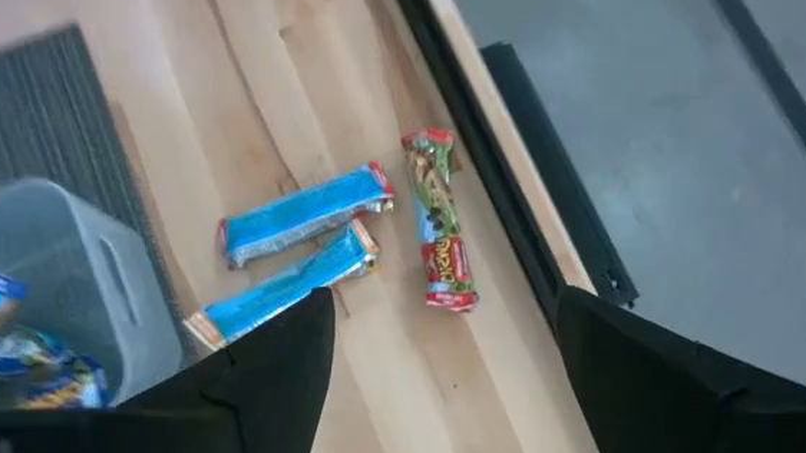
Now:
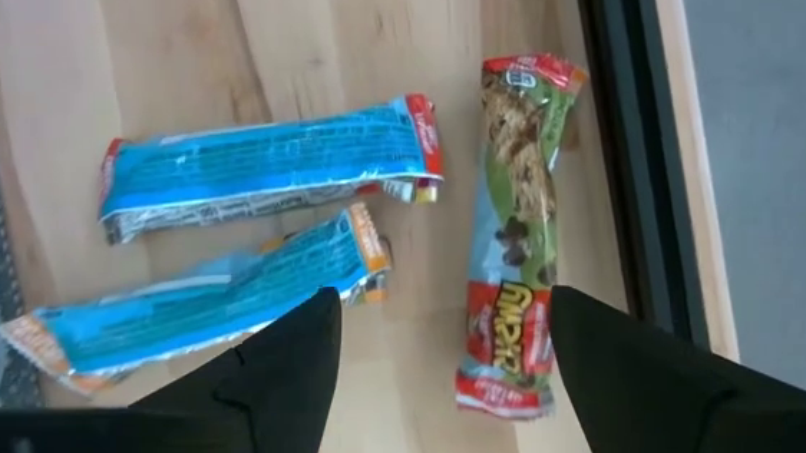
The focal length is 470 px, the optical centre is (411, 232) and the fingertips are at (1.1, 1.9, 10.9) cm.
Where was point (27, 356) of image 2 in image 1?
[197, 335]
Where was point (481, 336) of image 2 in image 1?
[432, 270]
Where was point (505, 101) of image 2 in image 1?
[415, 154]
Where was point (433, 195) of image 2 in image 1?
[391, 205]
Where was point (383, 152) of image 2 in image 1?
[362, 190]
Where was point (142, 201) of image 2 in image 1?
[248, 240]
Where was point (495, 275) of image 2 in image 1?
[431, 238]
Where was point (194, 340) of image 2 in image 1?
[286, 302]
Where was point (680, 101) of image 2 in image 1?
[504, 136]
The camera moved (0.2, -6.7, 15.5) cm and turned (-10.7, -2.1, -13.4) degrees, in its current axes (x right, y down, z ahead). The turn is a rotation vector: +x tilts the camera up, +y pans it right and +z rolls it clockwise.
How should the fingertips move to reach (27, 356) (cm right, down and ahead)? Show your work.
Same point in image 1: (197, 335)
Lens distortion: small
With the camera's turn undone = (197, 335) rotated by (10.7, 2.1, 13.4) degrees = (213, 197)
Disparity in x = 213 − 27 = 186 px
Pixels from centre = 213 − 411 = -198 px
Depth = (focal length × move right − pixels from centre × move ahead) ÷ disparity = (470 × 0.2 − (-198) × 15.5) ÷ 186 = (94 − (-3069)) ÷ 186 = 3163 ÷ 186 = 17.0 cm
Right of the camera ≈ -14.1 cm
Down from the camera ≈ 4.6 cm
From the fingertips = (right, down, depth) − fingertips = (-14.1, 4.6, 17.0) − (1.1, 1.9, 10.9) = (-15.2, 2.7, 6.1) cm
Between the fingers? no
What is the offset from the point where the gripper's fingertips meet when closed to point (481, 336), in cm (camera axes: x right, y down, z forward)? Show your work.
Same point in image 1: (432, 270)
Lens distortion: small
With the camera's turn undone = (432, 270) rotated by (10.7, 2.1, 13.4) degrees = (450, 189)
Disparity in y = 189 − 336 = -147 px
Pixels from centre = 189 − 232 = -43 px
Depth = (focal length × move down − pixels from centre × move ahead) ÷ disparity = (470 × (-6.7) − (-43) × 15.5) ÷ (-147) = (-3149 − (-666.5)) ÷ (-147) = -2482.5 ÷ (-147) = 16.9 cm
Right of the camera = (x − centre x) × depth ÷ focal length = (481 − 411) × 16.9 ÷ 470 = 2.5 cm
Down from the camera = (y − centre y) × depth ÷ focal length = (336 − 232) × 16.9 ÷ 470 = 3.7 cm
From the fingertips = (right, down, depth) − fingertips = (2.5, 3.7, 16.9) − (1.1, 1.9, 10.9) = (1.4, 1.8, 6.0) cm
Between the fingers? no
